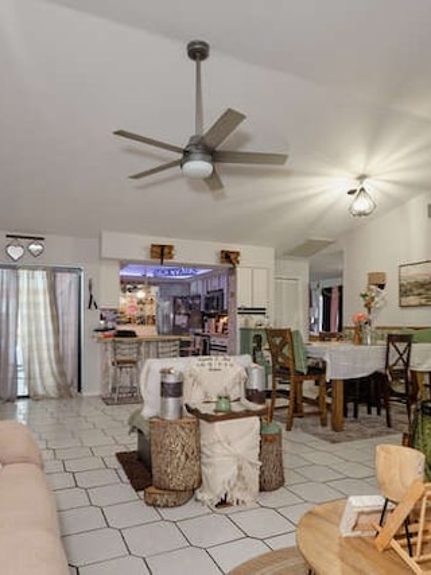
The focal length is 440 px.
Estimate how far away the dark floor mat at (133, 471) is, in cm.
321.4
